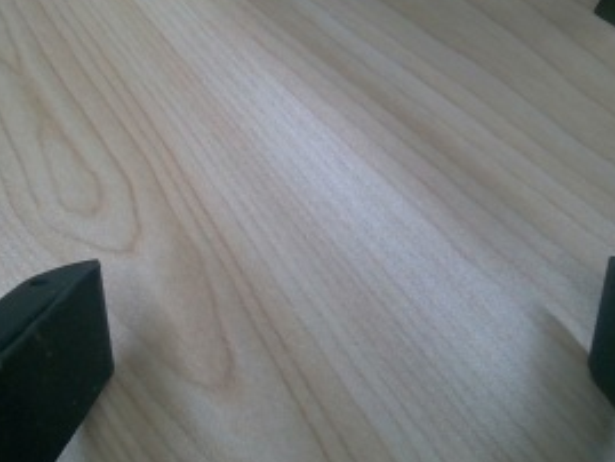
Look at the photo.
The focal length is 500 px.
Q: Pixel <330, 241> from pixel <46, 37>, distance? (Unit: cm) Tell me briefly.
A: Pixel <330, 241> and pixel <46, 37> are 10 centimeters apart.
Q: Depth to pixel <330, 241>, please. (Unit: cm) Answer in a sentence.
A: From where the picture was taken, pixel <330, 241> is about 11 centimeters away.
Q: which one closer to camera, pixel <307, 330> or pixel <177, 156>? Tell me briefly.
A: Depth-wise, of pixel <307, 330> and pixel <177, 156>, the nearer is pixel <307, 330>.
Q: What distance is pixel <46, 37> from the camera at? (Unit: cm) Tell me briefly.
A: The camera's distance to pixel <46, 37> comes out to 14 centimeters.
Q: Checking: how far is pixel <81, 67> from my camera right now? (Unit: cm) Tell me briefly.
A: The camera is separated from pixel <81, 67> by 13 centimeters.
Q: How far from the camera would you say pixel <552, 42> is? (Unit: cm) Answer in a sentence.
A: Seen from the camera, pixel <552, 42> lies at a depth of 14 centimeters.
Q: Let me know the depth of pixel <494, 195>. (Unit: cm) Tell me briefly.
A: The camera is separated from pixel <494, 195> by 11 centimeters.
